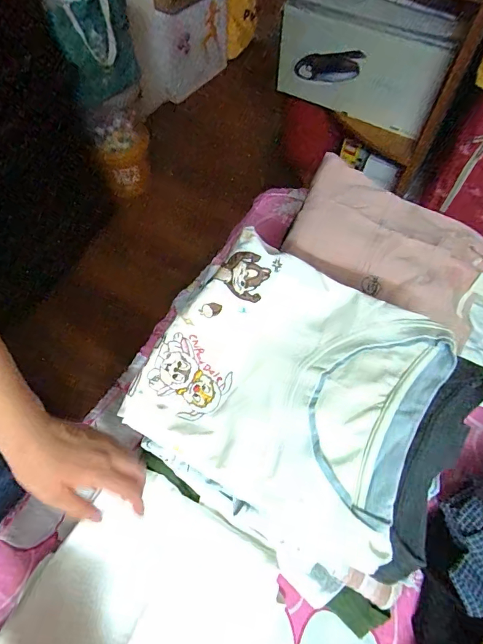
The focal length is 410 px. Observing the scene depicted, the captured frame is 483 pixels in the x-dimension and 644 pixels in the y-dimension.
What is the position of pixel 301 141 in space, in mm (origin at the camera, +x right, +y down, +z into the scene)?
(191, -576, 1315)

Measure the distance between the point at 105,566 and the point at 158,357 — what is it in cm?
25.4

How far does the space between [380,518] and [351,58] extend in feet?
3.538

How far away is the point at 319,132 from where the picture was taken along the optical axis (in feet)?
4.058

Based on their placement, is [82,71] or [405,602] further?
[82,71]

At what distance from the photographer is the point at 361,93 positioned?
3.633 ft

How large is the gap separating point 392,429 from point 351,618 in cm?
25.8

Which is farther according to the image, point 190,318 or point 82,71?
point 82,71

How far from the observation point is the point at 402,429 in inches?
13.90

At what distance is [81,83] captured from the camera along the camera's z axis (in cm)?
109.1

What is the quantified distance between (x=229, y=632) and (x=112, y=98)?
49.22 inches

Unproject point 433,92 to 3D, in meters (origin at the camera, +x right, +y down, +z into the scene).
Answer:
(0.475, -0.568, 1.021)

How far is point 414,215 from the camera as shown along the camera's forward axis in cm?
63.8

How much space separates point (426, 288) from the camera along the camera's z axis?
1.895 ft

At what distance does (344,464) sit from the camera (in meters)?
0.351

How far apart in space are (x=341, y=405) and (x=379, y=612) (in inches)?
10.13

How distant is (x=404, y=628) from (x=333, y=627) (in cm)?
8.2

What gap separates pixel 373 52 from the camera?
1031 mm

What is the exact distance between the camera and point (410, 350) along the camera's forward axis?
40.1cm

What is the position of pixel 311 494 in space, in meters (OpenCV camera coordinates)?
(0.059, 0.146, 0.349)

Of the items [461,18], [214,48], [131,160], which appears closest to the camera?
[461,18]

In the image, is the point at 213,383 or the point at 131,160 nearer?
the point at 213,383

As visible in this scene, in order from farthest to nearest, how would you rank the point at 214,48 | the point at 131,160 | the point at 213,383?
the point at 214,48 → the point at 131,160 → the point at 213,383
